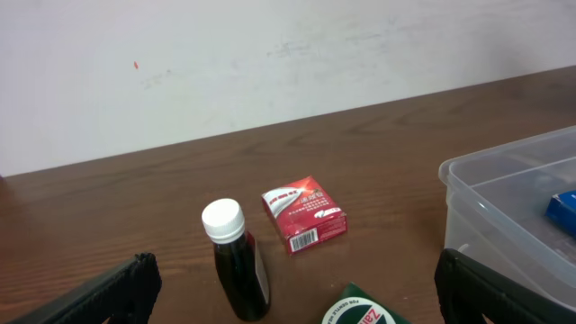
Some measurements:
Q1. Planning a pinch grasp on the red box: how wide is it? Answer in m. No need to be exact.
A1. 0.07

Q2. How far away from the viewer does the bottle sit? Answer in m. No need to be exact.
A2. 0.23

